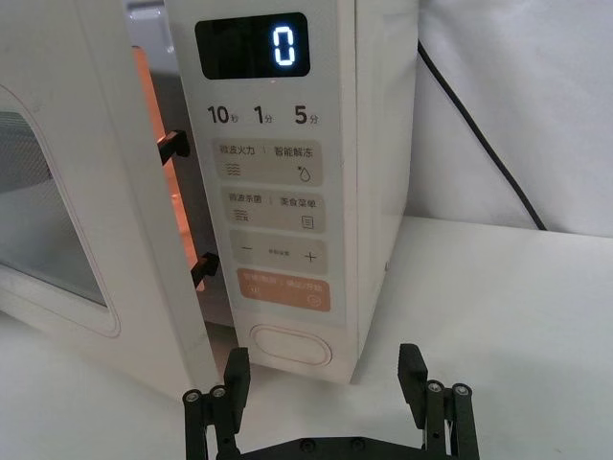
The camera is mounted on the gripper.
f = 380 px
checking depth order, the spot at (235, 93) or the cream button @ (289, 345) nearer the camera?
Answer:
the spot at (235, 93)
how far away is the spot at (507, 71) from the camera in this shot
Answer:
~14.7 inches
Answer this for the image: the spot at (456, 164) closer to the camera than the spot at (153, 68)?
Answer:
no
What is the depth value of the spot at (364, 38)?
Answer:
~6.7 inches
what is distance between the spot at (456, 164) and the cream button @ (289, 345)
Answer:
~12.4 inches
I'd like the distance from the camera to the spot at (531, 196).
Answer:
~16.9 inches
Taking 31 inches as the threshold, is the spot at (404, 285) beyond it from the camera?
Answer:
no
